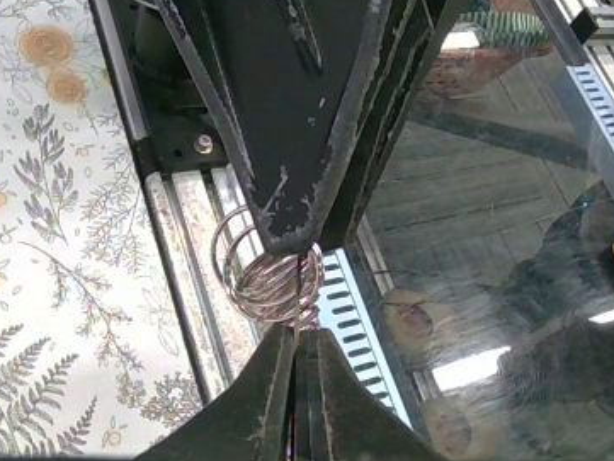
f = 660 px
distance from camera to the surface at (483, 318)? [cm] about 51.4cm
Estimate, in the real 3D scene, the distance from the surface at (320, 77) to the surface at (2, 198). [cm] about 36.4cm
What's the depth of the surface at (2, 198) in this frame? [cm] about 43.3cm
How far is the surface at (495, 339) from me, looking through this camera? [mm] about 508mm
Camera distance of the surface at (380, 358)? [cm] about 46.6cm
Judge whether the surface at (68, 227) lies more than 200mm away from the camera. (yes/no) yes
